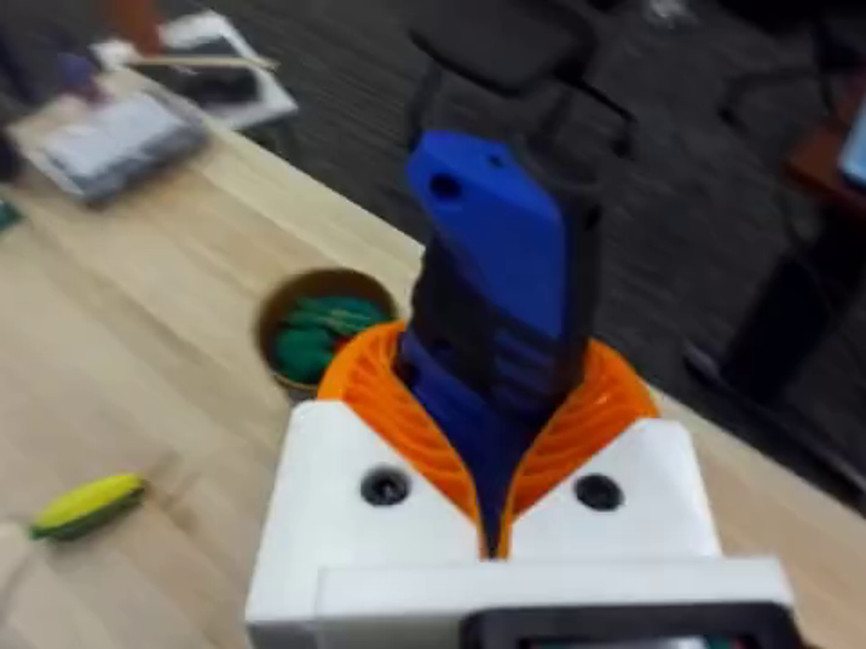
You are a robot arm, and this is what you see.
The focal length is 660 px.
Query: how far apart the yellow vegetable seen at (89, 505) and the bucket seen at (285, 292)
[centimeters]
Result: roughly 25.5 cm
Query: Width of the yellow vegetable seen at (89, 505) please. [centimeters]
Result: Somewhere near 3.9 cm.
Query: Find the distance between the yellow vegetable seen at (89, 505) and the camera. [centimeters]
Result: 57.7 cm from the camera.
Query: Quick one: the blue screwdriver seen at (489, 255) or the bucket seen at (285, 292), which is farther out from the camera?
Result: I'd go with the bucket.
